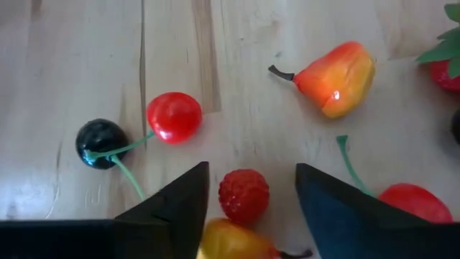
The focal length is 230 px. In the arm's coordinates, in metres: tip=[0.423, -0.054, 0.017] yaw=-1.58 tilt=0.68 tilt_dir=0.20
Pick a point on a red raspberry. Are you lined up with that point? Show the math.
Red raspberry: pixel (243, 196)
Spot straight below the gripper: (253, 172)
Error right in the picture ≈ -0.004 m
Error up in the picture ≈ -0.012 m
Picture right, in the arm's axes = (cos(yaw), sin(yaw)) = (cos(-1.58), sin(-1.58)) = (-0.009, -1.000)
Picture up, in the arm's axes = (-sin(yaw), cos(yaw)) = (1.000, -0.009)
Move = error right × picture right + error up × picture up = -0.004 × (-0.009, -1.000) + (-0.012) × (1.000, -0.009) = (-0.012, 0.004) m
Goal = tip + move = (0.423, -0.054) + (-0.012, 0.004) = (0.411, -0.050) m
Length of the move = √((-0.012)² + 0.004²) = 0.013 m
Lined up (within 0.02 m)? 0.013 < 0.02, so yes
